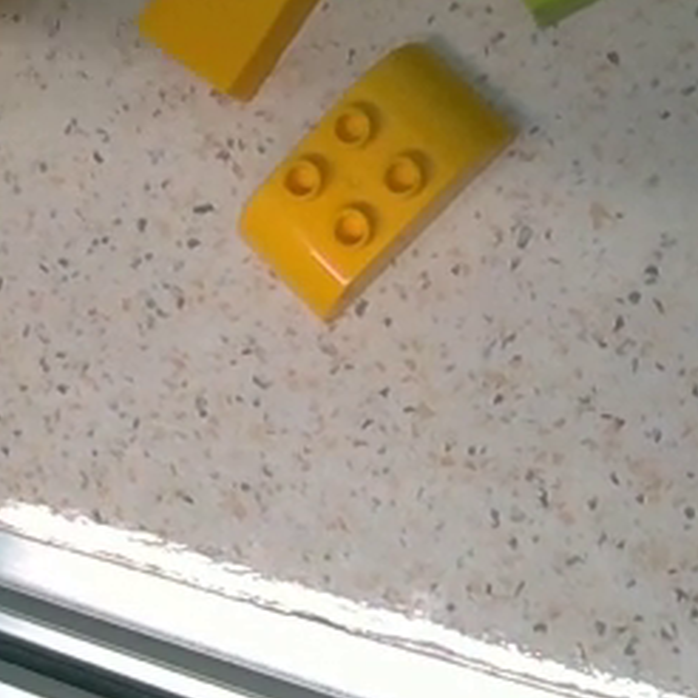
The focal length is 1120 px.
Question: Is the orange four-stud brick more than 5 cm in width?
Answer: No

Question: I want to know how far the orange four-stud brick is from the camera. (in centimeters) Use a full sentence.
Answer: Looking through the camera, the orange four-stud brick is about 24.8 cm away.

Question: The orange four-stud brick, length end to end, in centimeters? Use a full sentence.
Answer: The physical length of the orange four-stud brick comes to roughly 6.1 cm.

